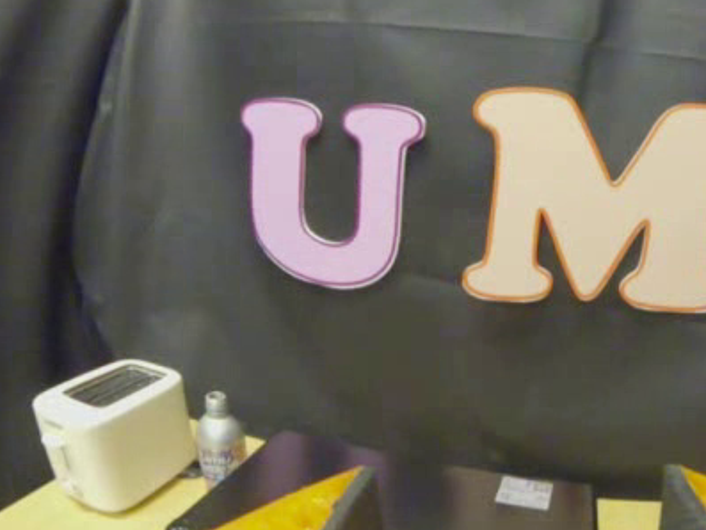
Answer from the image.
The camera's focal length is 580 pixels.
> Is it more than 60 in from the camera to the small metal bottle at <217, 434>?
Nope
> Is it more than 65 in from the camera to the surface at <146, 322>?
Nope
> Is it more than 20 in from the camera to the white toaster at <112, 431>?
Yep
> Is it more than 64 in from the camera to the surface at <224, 2>?
Nope
> Is it more than 10 in from the camera to the surface at <630, 427>?
Yep
> Is it more than 40 in from the camera to the surface at <491, 505>?
Nope
> How far is the surface at <630, 427> to the white toaster at <112, 431>? No need to be exact.
27 in
> How far is the surface at <345, 297> from where the picture was taken? No need to be exact.
34 in
